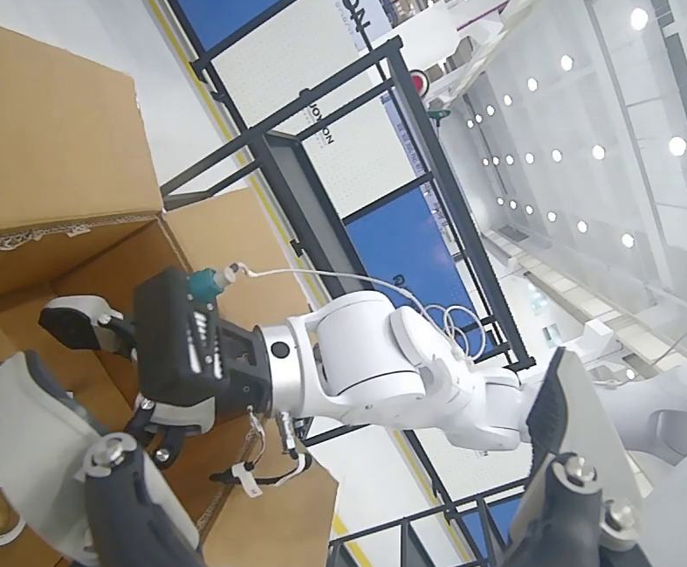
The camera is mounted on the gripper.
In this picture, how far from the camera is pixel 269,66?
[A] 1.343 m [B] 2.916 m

B

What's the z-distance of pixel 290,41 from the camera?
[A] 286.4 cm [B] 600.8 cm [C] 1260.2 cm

A

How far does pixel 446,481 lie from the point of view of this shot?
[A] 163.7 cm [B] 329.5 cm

B

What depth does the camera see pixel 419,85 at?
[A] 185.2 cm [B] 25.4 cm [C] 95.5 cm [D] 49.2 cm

C

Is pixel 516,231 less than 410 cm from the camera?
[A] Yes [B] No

B

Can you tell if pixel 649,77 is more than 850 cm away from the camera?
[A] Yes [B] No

B

